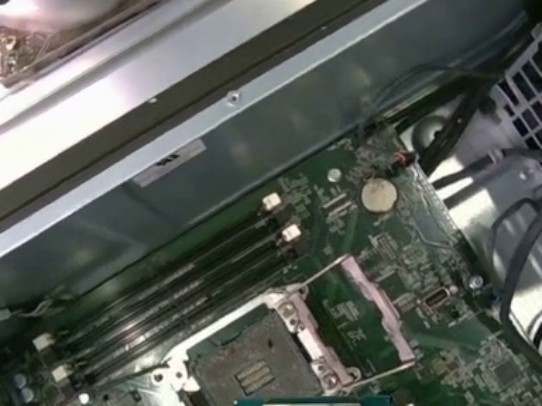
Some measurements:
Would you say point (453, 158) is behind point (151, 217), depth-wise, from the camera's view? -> Yes
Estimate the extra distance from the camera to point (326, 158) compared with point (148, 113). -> About 5.9 inches
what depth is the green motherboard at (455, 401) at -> About 11.9 inches
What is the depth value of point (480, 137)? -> About 13.6 inches
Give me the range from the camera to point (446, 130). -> About 13.2 inches
